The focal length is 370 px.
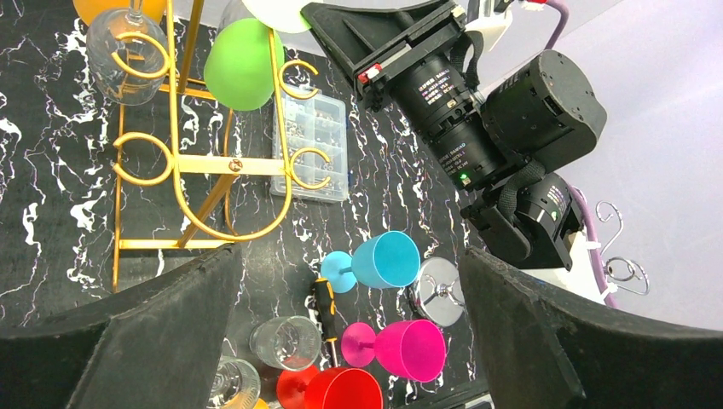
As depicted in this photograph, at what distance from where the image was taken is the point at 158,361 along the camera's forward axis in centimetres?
8.7

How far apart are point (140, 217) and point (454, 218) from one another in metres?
0.641

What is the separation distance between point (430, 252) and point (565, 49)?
0.553 meters

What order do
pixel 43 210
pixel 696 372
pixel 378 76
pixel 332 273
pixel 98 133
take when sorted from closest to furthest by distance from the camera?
pixel 696 372 < pixel 378 76 < pixel 43 210 < pixel 98 133 < pixel 332 273

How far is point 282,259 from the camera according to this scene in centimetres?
61.0

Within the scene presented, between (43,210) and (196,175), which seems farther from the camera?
(196,175)

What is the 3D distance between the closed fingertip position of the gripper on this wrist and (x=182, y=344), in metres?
0.070

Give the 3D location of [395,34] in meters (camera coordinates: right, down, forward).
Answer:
(0.032, -0.140, 0.295)

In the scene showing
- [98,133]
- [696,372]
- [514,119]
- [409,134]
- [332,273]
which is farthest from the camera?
[409,134]

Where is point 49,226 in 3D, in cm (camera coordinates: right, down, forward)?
(-38.2, 2.3, 45.4)

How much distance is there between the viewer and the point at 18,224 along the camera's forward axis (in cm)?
43.9

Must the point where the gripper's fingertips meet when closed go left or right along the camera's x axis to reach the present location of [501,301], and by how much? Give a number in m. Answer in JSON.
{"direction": "right", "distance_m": 0.045}

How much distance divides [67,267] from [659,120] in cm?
98.0

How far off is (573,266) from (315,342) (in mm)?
327

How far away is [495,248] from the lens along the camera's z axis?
298mm

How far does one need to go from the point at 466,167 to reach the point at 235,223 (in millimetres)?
410

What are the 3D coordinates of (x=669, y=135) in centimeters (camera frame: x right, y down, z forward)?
(57.6, -13.2, 66.6)

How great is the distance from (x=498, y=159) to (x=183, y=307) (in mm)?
246

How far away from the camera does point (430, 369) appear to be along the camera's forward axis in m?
0.524

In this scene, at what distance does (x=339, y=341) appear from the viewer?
0.626 meters

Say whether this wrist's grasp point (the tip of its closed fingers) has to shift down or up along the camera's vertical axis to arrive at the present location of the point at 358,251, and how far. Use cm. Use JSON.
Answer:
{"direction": "down", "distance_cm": 4.8}

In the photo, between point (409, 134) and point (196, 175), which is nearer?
point (196, 175)

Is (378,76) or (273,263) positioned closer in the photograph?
(378,76)

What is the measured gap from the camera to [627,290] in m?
0.718

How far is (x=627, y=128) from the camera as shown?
720mm

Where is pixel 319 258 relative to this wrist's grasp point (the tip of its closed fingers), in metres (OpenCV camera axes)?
(-0.060, 0.071, 0.499)

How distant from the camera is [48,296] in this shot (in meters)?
0.436
